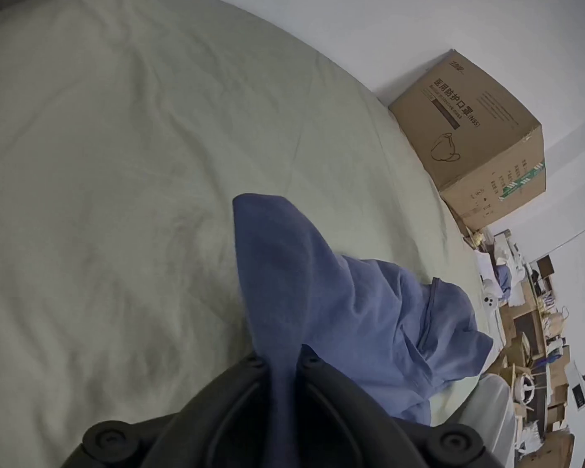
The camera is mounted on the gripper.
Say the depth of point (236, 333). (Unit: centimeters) 13.6 cm
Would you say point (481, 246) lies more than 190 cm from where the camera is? no
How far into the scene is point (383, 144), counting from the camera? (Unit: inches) 21.4 in
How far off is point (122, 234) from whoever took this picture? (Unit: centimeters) 11.9 cm
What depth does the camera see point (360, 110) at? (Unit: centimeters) 58.6 cm
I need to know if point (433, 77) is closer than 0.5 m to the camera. no
